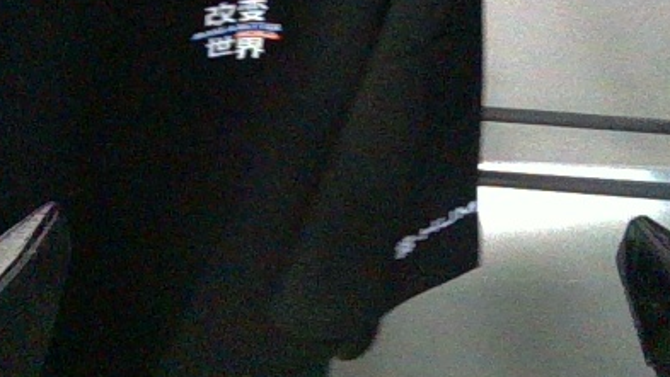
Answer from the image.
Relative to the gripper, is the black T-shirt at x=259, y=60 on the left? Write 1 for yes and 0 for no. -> 1
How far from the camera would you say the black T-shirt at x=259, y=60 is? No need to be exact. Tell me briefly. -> 36 cm, roughly.
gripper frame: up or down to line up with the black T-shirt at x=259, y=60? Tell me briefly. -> It's down in the gripper's frame.
